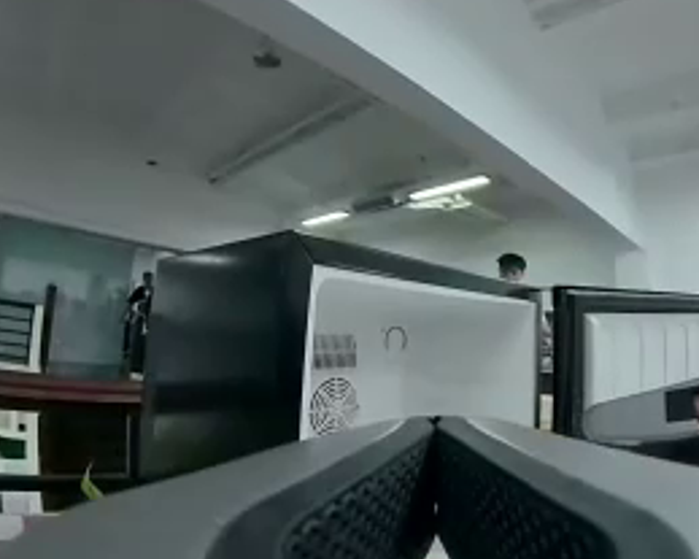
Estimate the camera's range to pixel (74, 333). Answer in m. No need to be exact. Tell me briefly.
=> About 4.4 metres from the camera.
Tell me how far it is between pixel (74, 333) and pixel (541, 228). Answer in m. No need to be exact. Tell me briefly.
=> ~5.6 metres
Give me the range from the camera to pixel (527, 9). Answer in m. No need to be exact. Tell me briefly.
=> Close to 2.3 metres.
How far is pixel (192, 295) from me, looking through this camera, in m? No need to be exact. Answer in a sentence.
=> Pixel (192, 295) sits about 0.4 metres away.
